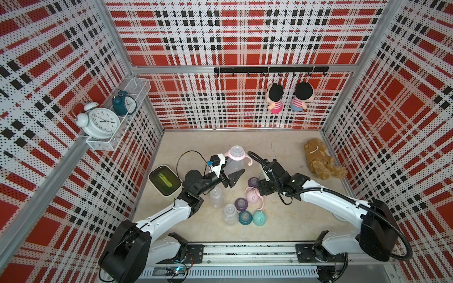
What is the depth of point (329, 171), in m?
0.89
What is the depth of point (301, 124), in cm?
125.8
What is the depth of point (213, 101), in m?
1.11
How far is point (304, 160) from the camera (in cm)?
108.8
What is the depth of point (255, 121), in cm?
126.2
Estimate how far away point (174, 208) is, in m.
0.56
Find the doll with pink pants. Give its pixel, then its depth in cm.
(274, 94), 96.5 cm
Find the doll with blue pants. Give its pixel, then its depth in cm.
(304, 91), 93.7 cm
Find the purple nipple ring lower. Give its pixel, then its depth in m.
(241, 203), 0.875 m
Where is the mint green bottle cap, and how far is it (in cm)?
(259, 218), 80.7 cm
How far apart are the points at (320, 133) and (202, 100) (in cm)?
84.2
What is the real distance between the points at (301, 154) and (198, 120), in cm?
74.9
